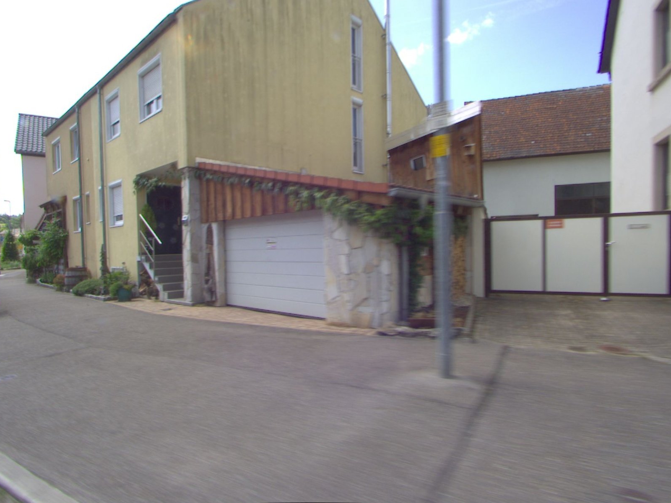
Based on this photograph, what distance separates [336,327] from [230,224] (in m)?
4.12

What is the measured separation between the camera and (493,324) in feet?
23.2

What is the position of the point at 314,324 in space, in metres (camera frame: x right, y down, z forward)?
(-0.38, 1.25, 7.34)

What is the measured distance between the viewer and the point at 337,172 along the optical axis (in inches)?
537

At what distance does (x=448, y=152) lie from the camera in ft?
13.2

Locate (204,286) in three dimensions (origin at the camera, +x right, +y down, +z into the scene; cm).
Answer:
(-321, 83, 991)

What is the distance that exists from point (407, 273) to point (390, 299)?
545 millimetres

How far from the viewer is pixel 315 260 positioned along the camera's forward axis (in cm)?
776

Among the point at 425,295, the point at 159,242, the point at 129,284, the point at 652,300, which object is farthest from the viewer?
the point at 159,242

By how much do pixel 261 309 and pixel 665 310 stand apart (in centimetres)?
769

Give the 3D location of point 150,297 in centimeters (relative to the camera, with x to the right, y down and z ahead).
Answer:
(-530, 127, 1144)

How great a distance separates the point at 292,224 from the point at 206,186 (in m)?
2.95

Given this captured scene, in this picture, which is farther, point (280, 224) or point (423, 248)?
point (280, 224)

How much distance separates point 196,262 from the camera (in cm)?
992

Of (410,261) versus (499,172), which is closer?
(410,261)

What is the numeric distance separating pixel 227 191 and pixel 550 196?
20.4 m

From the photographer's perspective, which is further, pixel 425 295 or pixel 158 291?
pixel 158 291

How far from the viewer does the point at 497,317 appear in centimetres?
759

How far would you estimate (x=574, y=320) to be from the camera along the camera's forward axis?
23.9 ft

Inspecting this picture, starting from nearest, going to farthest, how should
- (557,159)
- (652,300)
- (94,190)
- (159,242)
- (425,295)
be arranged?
1. (425,295)
2. (652,300)
3. (159,242)
4. (94,190)
5. (557,159)

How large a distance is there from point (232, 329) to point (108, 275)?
22.4ft

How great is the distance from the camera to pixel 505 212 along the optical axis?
24277 mm

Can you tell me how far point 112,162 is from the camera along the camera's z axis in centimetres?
1320
